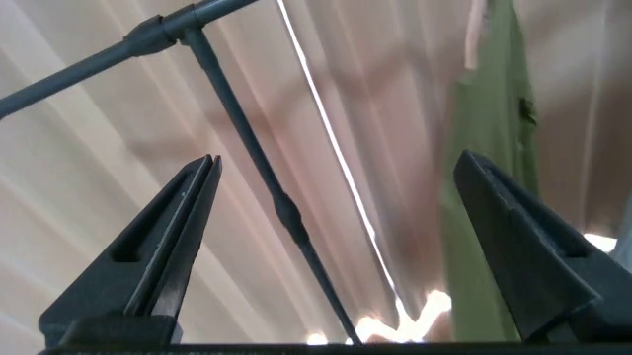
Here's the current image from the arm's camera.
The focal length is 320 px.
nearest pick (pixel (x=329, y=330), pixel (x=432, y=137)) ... Pixel (x=432, y=137).
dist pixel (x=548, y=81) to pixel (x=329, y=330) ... 96 cm.
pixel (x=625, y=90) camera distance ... 71 cm.
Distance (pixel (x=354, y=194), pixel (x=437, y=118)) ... 26 cm.
